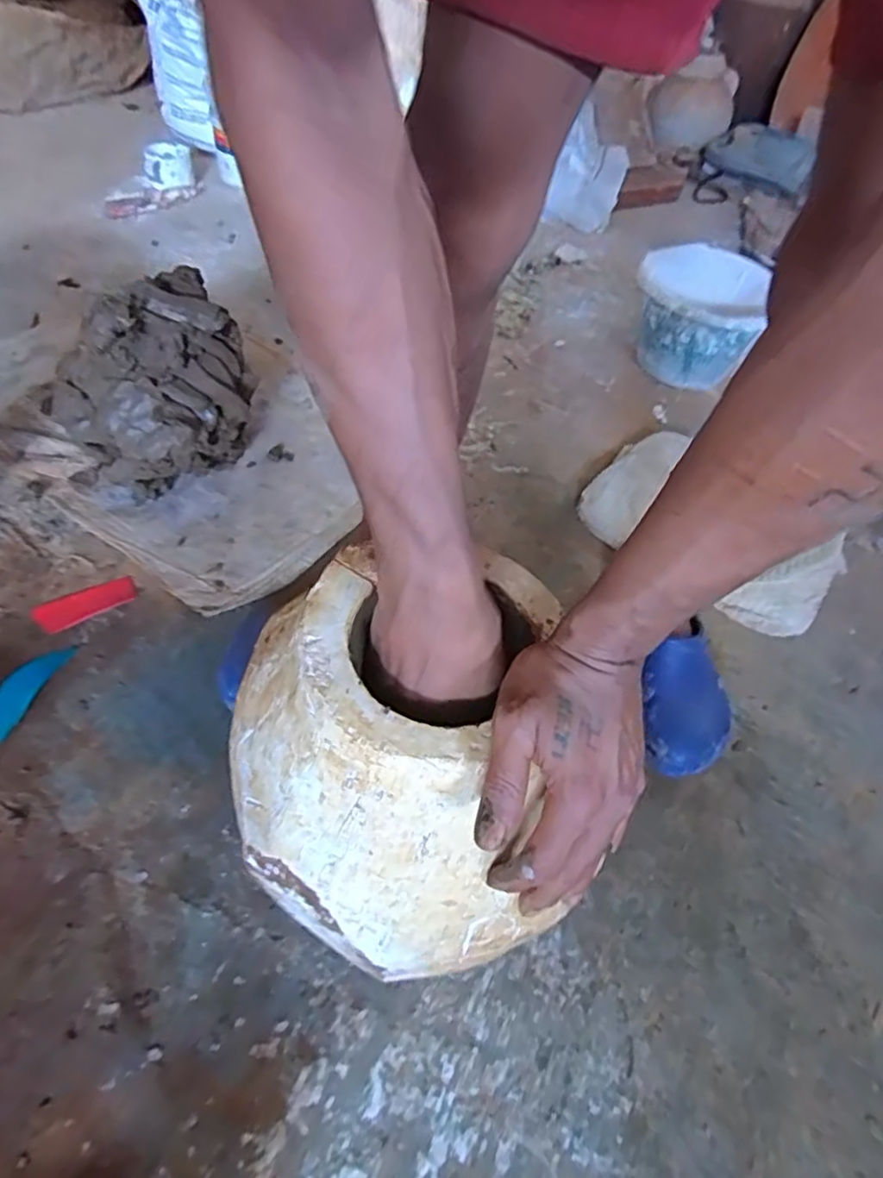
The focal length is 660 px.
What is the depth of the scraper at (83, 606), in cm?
79.8
